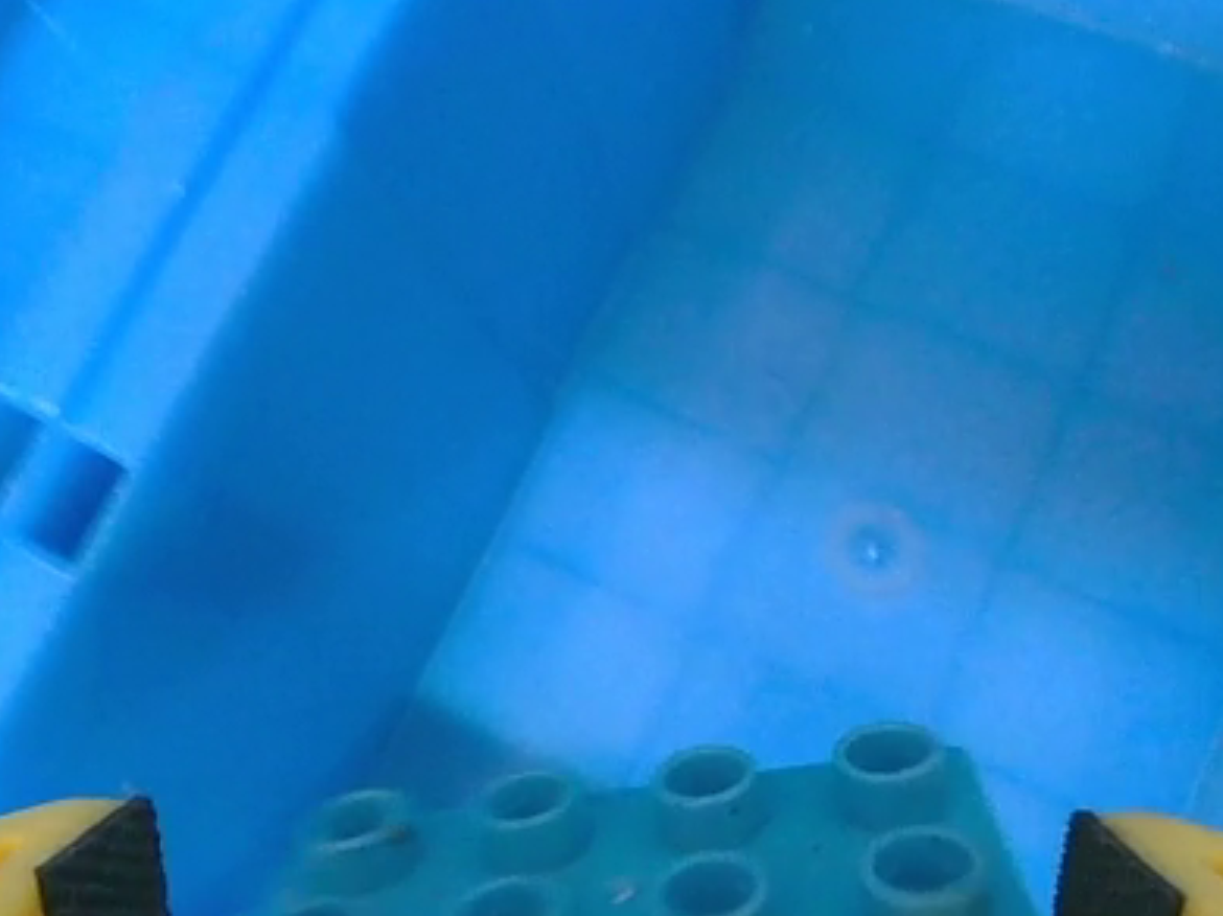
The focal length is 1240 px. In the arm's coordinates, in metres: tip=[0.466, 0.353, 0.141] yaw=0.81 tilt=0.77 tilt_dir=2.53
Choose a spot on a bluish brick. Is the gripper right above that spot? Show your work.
Bluish brick: pixel (663, 876)
Spot straight below the gripper: (621, 860)
Gap right in the picture ≈ 0.004 m
Gap up in the picture ≈ -0.001 m
Picture right, in the arm's axes = (cos(yaw), sin(yaw)) = (cos(0.81), sin(0.81)) = (0.689, 0.724)
Picture up, in the arm's axes = (-sin(yaw), cos(yaw)) = (-0.724, 0.689)
Move = gap right * picture right + gap up * picture up = 0.004 * (0.689, 0.724) + (-0.001) * (-0.724, 0.689) = (0.003, 0.002) m
New position = tip + move = (0.466, 0.353) + (0.003, 0.002) = (0.469, 0.355) m
Distance to move = sqrt(0.003^2 + 0.002^2) = 0.004 m
Lined up (within 0.02 m)? 0.004 < 0.02, so yes
